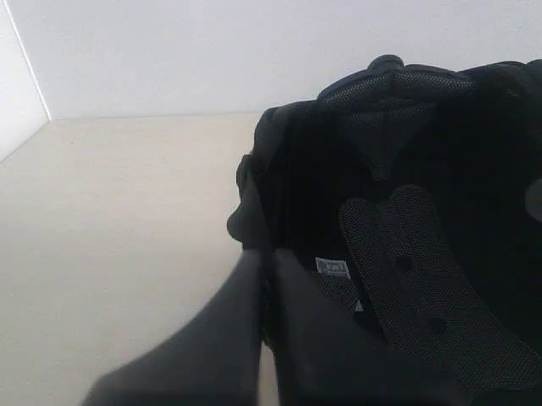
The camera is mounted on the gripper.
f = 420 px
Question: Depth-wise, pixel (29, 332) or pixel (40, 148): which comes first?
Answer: Pixel (29, 332)

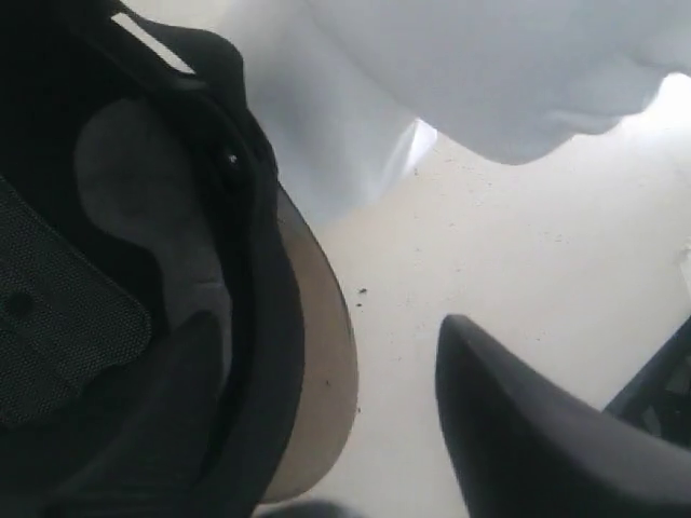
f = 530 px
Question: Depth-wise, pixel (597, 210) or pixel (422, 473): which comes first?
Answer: Pixel (422, 473)

